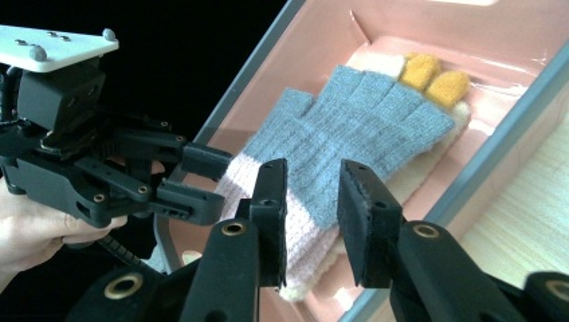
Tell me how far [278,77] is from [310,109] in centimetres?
6.2

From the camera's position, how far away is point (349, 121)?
0.191m

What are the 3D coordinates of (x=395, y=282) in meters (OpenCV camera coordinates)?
(0.027, 0.029, 0.070)

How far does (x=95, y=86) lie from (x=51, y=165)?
0.180 ft

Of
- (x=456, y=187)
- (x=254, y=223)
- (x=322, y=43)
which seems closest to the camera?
(x=254, y=223)

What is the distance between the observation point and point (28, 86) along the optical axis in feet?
0.490

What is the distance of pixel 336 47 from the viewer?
0.272 meters

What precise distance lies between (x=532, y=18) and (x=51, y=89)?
0.853 feet

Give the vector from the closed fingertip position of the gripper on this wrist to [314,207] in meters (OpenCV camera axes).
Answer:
(0.009, 0.020, 0.055)

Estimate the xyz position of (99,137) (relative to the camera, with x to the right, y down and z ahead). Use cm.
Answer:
(-12.4, -1.6, 19.5)

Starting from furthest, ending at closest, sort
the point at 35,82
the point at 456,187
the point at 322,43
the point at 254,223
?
the point at 322,43 → the point at 35,82 → the point at 456,187 → the point at 254,223

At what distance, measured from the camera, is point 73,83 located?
0.163 metres

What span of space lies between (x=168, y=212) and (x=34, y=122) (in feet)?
0.307

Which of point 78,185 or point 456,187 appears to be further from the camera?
point 78,185

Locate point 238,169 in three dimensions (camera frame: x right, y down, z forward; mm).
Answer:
(-32, 6, 203)

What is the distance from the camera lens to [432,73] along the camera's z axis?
207 millimetres

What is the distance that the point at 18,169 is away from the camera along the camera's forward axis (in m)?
0.160

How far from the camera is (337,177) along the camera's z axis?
0.170m

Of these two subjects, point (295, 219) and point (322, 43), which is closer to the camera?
point (295, 219)

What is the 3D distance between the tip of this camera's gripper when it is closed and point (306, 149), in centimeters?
7.8

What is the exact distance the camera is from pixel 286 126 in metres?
0.207

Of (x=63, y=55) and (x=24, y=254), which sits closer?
(x=63, y=55)

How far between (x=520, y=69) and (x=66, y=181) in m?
0.285

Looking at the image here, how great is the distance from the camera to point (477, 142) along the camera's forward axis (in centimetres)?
19.1

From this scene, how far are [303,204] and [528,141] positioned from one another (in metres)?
0.116

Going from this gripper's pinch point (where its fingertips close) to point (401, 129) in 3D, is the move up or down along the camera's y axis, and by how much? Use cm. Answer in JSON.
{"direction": "up", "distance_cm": 2.5}

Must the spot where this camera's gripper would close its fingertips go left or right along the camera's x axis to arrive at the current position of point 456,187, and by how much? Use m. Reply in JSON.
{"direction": "right", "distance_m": 0.058}
